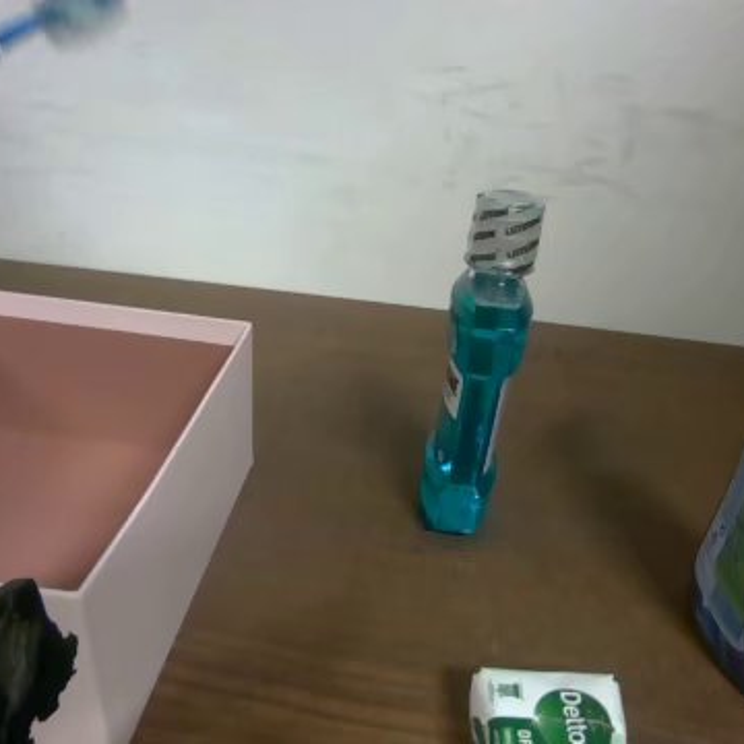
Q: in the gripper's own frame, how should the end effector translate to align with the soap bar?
right by 57 mm, down by 139 mm
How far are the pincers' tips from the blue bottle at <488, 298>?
around 222 mm
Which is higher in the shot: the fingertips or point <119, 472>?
point <119, 472>
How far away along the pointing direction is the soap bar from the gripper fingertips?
around 98 mm
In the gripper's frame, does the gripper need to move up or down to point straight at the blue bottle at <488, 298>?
down
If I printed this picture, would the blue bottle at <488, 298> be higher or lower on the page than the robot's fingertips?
higher
